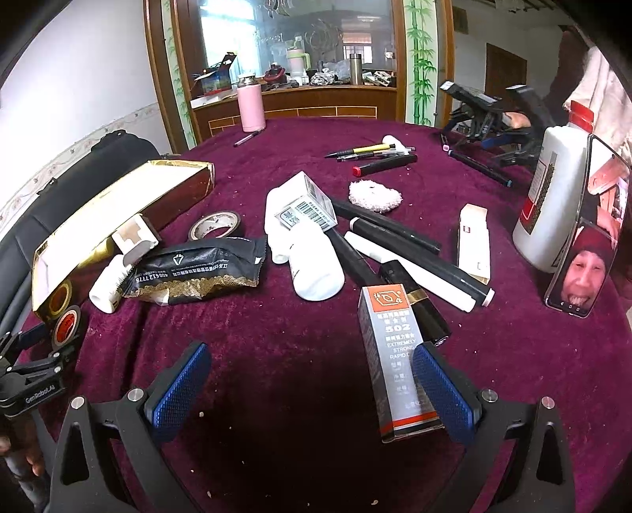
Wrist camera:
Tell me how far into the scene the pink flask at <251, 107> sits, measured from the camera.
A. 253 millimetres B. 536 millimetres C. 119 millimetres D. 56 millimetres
B
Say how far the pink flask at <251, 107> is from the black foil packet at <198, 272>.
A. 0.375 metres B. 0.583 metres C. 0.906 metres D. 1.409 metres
B
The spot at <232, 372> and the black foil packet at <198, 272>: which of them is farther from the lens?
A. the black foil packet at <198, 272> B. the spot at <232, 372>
A
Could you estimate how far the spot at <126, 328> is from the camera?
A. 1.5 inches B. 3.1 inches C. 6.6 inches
C
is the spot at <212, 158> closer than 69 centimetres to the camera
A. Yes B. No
A
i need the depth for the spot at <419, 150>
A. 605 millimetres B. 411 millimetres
B
